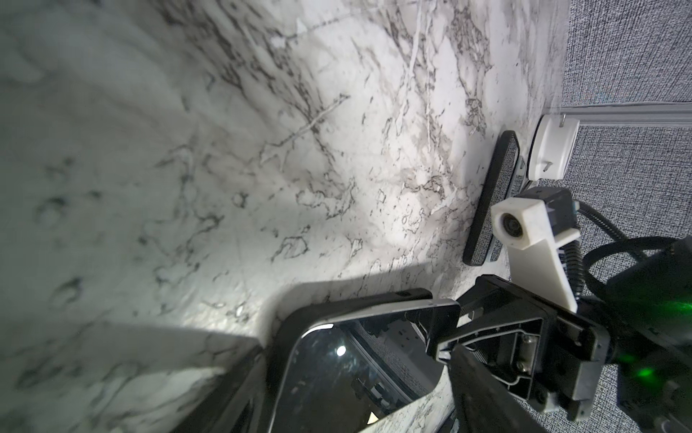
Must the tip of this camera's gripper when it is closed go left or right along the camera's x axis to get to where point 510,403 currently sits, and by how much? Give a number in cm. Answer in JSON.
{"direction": "right", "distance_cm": 4.2}

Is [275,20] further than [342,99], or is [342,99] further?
[342,99]

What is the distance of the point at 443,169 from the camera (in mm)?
183

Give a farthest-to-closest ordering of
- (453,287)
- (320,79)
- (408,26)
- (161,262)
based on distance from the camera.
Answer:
(453,287), (408,26), (320,79), (161,262)

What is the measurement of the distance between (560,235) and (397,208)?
128 millimetres

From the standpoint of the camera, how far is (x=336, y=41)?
0.089m

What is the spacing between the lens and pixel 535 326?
17.7 cm

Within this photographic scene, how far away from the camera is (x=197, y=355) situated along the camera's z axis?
0.078 m

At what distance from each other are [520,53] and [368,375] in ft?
1.065

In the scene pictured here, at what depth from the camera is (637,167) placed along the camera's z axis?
604 millimetres

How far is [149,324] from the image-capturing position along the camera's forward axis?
6.6cm

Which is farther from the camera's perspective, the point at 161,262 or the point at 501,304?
the point at 501,304

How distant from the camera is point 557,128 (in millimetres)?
423

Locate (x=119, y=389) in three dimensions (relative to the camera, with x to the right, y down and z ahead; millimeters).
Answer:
(-63, 42, 64)

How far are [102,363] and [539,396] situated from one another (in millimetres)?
246

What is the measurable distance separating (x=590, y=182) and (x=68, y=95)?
0.921m

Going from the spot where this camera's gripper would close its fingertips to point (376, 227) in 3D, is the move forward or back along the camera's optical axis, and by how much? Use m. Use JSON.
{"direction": "forward", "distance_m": 0.042}

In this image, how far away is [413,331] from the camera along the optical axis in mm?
156

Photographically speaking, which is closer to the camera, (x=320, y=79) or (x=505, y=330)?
(x=320, y=79)

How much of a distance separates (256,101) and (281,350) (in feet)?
0.274

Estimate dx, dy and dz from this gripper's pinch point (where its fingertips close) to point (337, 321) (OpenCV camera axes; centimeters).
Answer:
(-0.7, -1.1, 1.1)

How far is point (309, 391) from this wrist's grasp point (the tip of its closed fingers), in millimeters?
26

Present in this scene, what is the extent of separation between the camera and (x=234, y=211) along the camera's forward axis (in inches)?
2.99

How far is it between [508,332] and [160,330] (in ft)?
0.668

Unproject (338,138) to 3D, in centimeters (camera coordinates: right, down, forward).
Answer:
(-0.7, -3.2, 10.0)

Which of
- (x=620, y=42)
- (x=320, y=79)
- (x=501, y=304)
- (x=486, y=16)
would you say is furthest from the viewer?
(x=620, y=42)

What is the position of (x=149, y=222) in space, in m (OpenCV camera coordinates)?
(-0.052, 0.000, 0.061)
